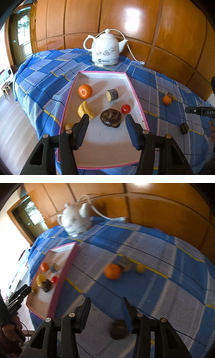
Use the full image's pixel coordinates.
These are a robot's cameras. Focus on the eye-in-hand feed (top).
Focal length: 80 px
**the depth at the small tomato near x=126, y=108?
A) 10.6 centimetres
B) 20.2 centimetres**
B

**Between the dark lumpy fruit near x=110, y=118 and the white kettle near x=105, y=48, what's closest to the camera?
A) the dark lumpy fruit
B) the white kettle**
A

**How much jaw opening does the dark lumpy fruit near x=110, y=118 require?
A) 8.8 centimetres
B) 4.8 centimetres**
B

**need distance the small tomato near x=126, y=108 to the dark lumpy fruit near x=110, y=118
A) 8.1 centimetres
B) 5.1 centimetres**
B

